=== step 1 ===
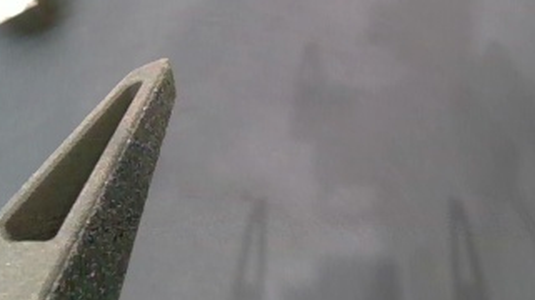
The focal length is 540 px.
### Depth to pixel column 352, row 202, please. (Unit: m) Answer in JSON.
{"estimate_m": 0.280}

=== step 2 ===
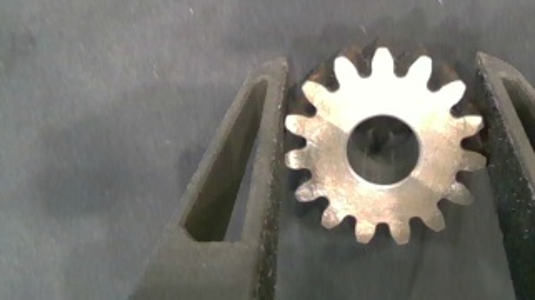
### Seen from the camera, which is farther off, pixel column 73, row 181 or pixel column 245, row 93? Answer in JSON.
{"estimate": "pixel column 73, row 181"}

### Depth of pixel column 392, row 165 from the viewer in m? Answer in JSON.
{"estimate_m": 0.115}

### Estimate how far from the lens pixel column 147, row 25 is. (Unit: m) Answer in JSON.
{"estimate_m": 0.133}

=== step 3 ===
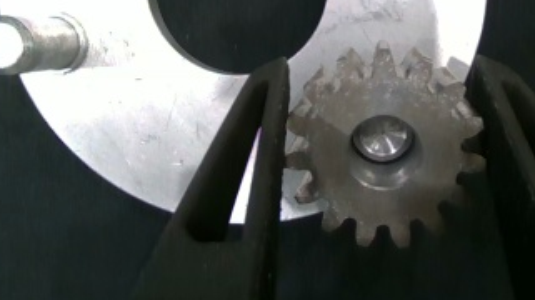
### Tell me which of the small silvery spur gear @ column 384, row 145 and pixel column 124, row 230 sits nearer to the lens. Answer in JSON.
{"estimate": "small silvery spur gear @ column 384, row 145"}

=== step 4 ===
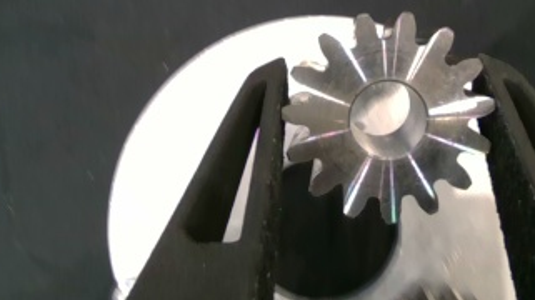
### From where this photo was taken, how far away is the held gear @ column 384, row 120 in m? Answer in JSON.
{"estimate_m": 0.103}

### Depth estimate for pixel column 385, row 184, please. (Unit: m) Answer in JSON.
{"estimate_m": 0.105}

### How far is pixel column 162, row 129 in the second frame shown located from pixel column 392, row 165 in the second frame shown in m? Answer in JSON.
{"estimate_m": 0.060}

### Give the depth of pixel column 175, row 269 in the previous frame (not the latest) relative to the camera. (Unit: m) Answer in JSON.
{"estimate_m": 0.075}

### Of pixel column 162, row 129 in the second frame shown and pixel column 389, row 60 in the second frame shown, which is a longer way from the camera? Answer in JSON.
{"estimate": "pixel column 162, row 129 in the second frame shown"}

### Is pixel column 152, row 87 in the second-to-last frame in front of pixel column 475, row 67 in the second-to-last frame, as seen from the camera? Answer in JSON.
{"estimate": false}

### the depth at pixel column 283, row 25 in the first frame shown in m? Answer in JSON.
{"estimate_m": 0.300}

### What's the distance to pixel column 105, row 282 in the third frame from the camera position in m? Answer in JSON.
{"estimate_m": 0.183}

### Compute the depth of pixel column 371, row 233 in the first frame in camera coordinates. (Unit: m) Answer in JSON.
{"estimate_m": 0.276}

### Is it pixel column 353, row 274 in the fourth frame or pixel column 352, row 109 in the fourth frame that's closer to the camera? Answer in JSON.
{"estimate": "pixel column 352, row 109 in the fourth frame"}

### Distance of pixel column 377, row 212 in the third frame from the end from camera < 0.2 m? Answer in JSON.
{"estimate": true}

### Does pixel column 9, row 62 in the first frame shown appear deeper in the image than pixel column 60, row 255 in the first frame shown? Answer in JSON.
{"estimate": true}

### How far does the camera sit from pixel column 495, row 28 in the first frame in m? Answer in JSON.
{"estimate_m": 0.284}

